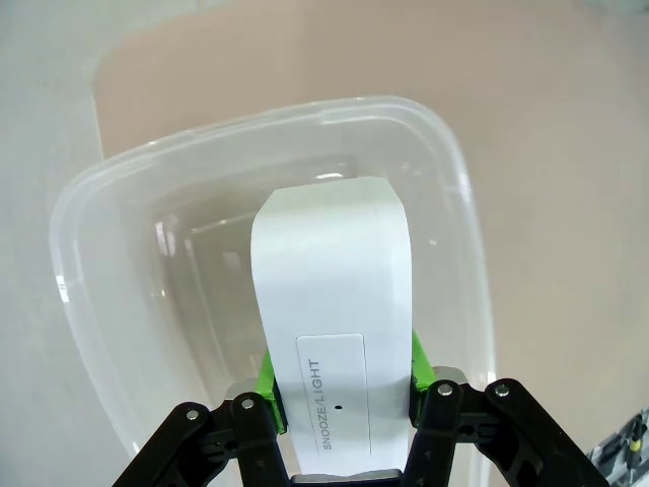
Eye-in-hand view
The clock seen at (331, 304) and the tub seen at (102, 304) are 228 mm apart.
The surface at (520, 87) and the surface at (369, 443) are 307 mm apart.
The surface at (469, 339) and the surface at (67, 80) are 403 mm apart.
